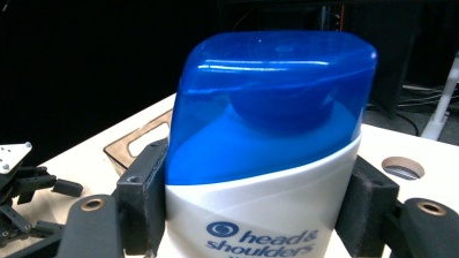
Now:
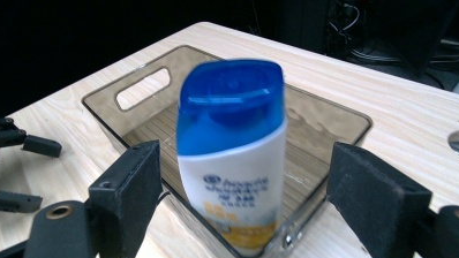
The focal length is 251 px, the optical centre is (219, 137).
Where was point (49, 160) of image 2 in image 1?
[71, 200]
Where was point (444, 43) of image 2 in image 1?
[409, 88]
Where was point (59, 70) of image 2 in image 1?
[69, 129]
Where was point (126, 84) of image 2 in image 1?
[135, 136]
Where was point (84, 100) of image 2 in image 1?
[105, 149]
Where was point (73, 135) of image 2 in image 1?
[90, 180]
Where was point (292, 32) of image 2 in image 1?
hidden
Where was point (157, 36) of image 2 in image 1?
[156, 96]
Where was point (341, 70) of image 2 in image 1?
hidden
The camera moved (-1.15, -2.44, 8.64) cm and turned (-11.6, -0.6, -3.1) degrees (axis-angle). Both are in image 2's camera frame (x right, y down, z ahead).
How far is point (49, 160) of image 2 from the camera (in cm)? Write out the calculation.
Same point in image 1: (71, 200)
Lens distortion: small
Without the rotation = (71, 200) rotated by (11.6, 0.6, 3.1) degrees = (77, 140)
Parallax in x = 77 - 49 = 28 px
Pixels from centre = 77 - 219 = -142 px
Depth = (focal length * move right - pixels from centre * move ahead) / parallax = (251 * (-1.15) - (-142) * 8.64) / 28 = (-288.65 - (-1226.88)) / 28 = 938.23 / 28 = 33.5 cm
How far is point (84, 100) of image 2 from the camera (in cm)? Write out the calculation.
Same point in image 1: (105, 149)
Lens distortion: small
Without the rotation = (105, 149) rotated by (11.6, 0.6, 3.1) degrees = (108, 92)
Parallax in x = 108 - 84 = 24 px
Pixels from centre = 108 - 219 = -111 px
Depth = (focal length * move right - pixels from centre * move ahead) / parallax = (251 * (-1.15) - (-111) * 8.64) / 24 = (-288.65 - (-959.04)) / 24 = 670.39 / 24 = 27.9 cm
